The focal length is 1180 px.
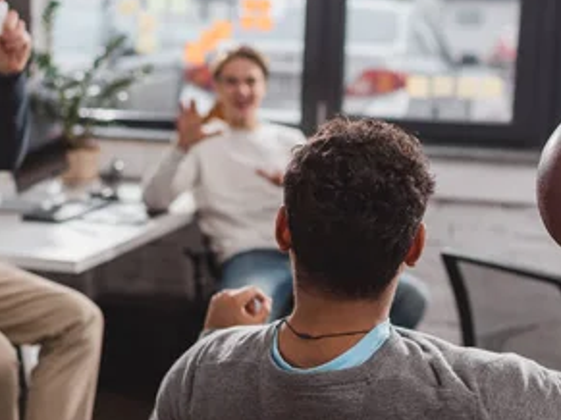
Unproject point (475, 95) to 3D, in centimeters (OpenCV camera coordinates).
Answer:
(65, -39, 399)

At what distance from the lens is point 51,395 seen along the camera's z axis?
243 cm

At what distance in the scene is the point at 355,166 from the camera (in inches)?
48.8

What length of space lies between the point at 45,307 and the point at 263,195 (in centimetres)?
106

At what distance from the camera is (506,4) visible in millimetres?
3901

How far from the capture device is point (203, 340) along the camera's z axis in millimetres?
1416

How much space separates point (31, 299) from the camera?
2.55 m

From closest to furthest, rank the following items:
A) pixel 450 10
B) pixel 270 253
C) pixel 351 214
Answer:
pixel 351 214 < pixel 270 253 < pixel 450 10

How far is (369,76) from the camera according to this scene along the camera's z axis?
13.3 ft

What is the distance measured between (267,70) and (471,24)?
2.74 feet

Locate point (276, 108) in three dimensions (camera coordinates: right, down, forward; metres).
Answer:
(-0.01, -0.35, 4.14)

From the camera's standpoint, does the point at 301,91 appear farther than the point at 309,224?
Yes

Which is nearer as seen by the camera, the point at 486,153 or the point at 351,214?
the point at 351,214

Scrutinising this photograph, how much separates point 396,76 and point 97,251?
5.11ft

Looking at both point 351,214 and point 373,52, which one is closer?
point 351,214

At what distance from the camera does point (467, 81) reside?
13.1ft

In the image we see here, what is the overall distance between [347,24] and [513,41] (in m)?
0.56

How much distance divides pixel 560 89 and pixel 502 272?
1.82m

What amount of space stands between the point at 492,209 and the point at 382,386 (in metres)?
2.68

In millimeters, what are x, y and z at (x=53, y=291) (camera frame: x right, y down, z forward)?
(-502, 181, 2578)

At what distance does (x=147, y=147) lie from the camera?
4036 millimetres

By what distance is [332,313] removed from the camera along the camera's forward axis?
128cm

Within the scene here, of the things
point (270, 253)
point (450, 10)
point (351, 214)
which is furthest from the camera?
point (450, 10)
